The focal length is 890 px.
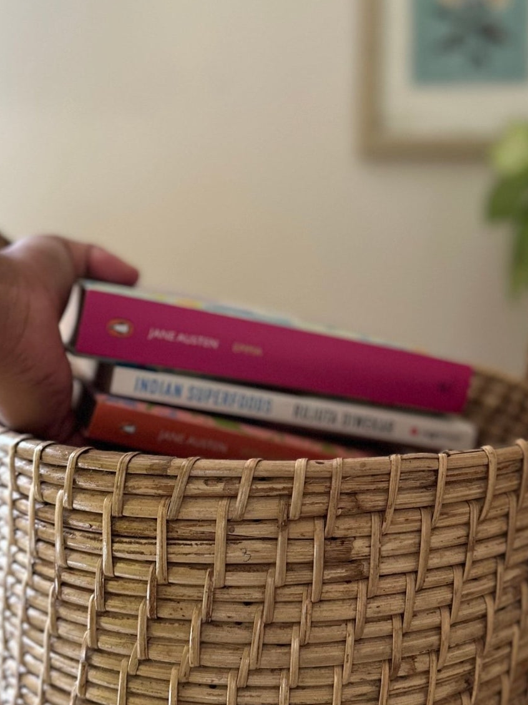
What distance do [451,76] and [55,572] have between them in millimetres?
866

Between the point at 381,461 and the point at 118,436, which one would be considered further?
the point at 118,436

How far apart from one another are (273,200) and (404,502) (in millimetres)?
744

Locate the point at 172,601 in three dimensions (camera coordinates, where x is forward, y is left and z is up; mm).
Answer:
(505, 51, -139)

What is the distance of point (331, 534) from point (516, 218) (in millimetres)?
709

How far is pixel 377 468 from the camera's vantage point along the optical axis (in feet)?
1.60

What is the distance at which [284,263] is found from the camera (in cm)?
120

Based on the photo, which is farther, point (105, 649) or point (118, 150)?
point (118, 150)

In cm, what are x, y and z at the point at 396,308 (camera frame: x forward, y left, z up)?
(122, -18, 6)

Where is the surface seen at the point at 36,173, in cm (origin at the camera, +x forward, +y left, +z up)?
(117, 30, 24)

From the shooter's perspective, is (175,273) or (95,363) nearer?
(95,363)

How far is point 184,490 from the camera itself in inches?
19.3

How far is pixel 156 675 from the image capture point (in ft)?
1.69

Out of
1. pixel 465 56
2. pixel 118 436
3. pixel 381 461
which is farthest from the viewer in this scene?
pixel 465 56

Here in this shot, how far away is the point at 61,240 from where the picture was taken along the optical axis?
643 millimetres

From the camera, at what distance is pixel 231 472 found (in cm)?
48

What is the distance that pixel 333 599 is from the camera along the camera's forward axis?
1.65 ft

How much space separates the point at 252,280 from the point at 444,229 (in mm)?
270

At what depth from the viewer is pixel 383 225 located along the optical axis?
3.91ft

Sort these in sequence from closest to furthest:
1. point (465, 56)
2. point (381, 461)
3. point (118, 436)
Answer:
point (381, 461)
point (118, 436)
point (465, 56)

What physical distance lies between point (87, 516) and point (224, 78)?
78 cm

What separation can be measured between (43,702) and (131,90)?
2.66 feet

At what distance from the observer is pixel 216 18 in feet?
3.75
